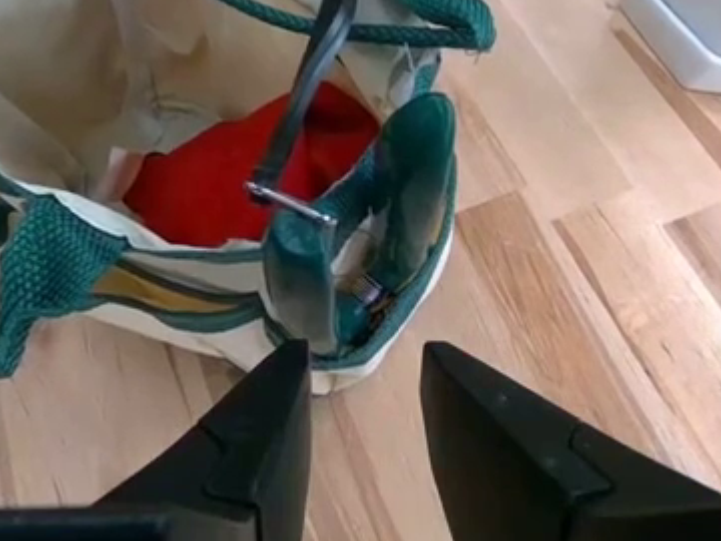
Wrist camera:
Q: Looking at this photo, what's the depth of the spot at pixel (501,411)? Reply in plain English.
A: The spot at pixel (501,411) has a depth from the camera of 3.1 inches.
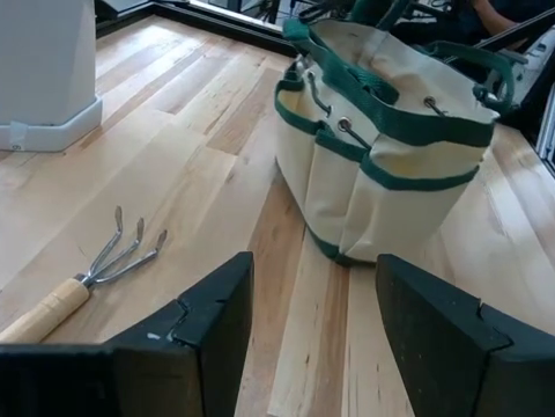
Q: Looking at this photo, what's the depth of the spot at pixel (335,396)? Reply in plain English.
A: The spot at pixel (335,396) has a depth from the camera of 9.0 inches.
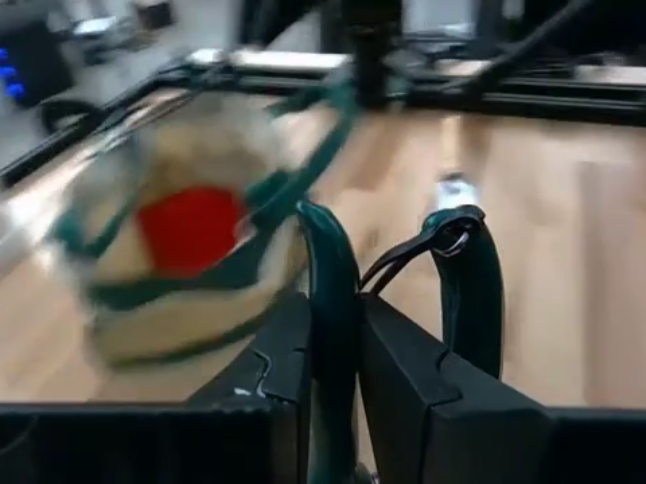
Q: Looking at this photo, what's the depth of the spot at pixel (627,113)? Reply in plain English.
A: The spot at pixel (627,113) has a depth from the camera of 20.5 inches.
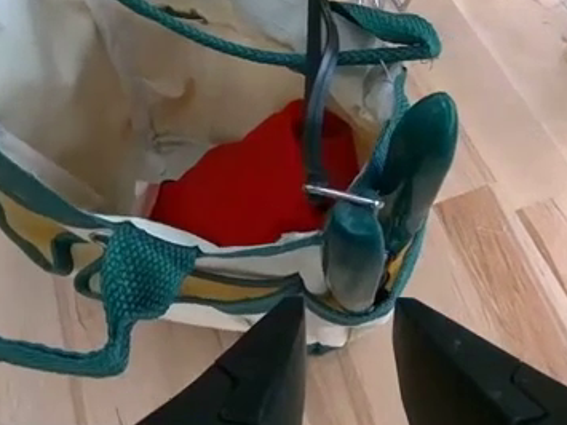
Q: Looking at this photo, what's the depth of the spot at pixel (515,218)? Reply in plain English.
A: The spot at pixel (515,218) has a depth from the camera of 11.7 inches.
